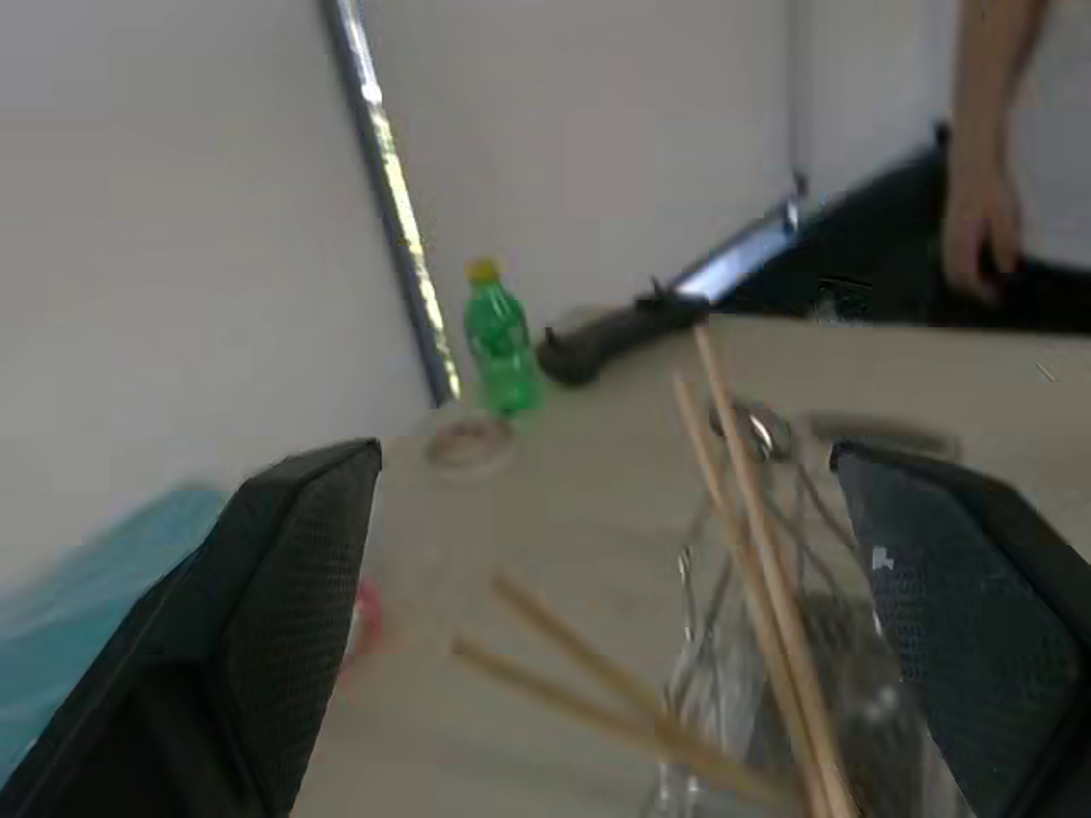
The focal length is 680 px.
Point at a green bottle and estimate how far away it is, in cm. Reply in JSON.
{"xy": [495, 319], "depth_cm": 65.6}
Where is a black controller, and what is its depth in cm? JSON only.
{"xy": [573, 357], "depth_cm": 72.1}
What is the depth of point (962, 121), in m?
0.827
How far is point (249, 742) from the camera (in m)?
0.063
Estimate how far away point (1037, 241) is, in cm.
82.6
